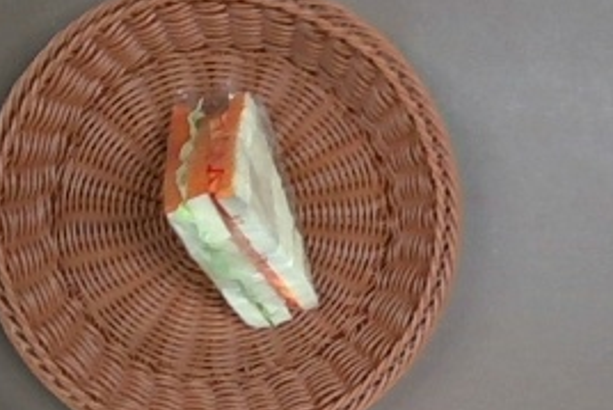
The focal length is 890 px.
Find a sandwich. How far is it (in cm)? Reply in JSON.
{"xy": [229, 211], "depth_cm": 47.2}
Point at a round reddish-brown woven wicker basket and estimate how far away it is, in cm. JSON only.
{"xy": [117, 321], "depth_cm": 57.6}
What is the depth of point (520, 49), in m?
0.58
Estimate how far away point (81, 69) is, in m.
0.53
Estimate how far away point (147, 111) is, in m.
0.55
